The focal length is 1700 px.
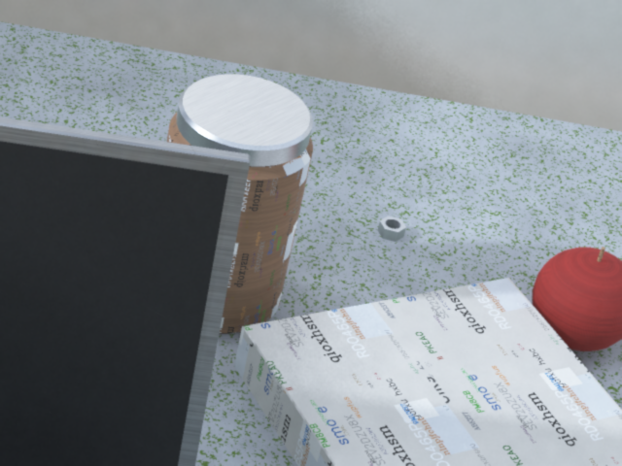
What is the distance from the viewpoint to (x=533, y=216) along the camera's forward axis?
1207mm

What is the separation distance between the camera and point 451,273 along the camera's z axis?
1.135m

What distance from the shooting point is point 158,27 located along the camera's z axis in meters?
1.378

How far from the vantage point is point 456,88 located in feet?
4.594

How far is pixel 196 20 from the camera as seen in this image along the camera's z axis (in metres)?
1.373

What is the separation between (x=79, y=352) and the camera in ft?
2.807

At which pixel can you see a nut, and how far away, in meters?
(392,228), 1.149 meters

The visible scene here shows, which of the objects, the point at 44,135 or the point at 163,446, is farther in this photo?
the point at 163,446

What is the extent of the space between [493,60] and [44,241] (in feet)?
2.102

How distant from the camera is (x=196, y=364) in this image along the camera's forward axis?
2.826 feet

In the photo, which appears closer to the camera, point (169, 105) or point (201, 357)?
point (201, 357)

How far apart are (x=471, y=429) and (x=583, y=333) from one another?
0.437ft

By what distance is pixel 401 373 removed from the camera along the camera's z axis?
99.1 cm

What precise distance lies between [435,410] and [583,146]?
1.283 feet

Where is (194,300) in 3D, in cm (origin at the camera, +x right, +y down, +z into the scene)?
(-5.8, 3.3, 84.2)

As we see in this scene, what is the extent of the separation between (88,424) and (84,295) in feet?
0.255

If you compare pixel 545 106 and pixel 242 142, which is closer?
pixel 242 142

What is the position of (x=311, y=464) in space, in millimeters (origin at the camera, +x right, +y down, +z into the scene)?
(0, 129, 944)
